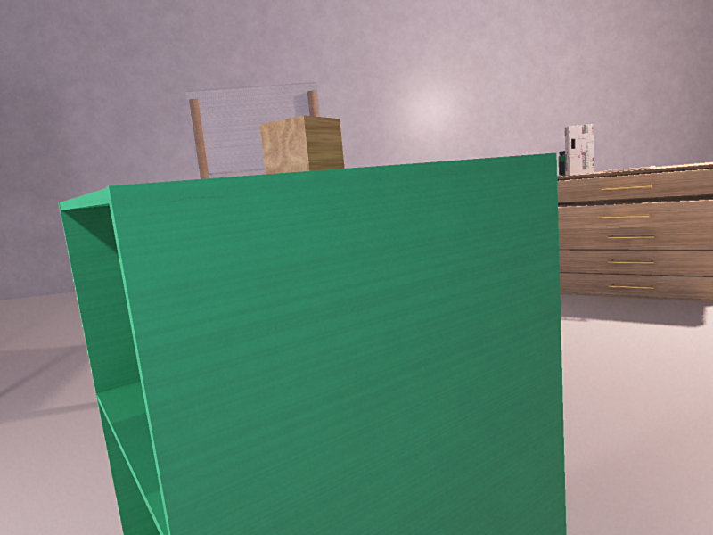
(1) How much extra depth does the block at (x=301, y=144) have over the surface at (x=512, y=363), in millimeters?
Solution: 53 millimetres
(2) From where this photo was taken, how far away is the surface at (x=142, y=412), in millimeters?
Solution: 387 millimetres
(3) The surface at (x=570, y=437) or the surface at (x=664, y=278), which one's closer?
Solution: the surface at (x=570, y=437)
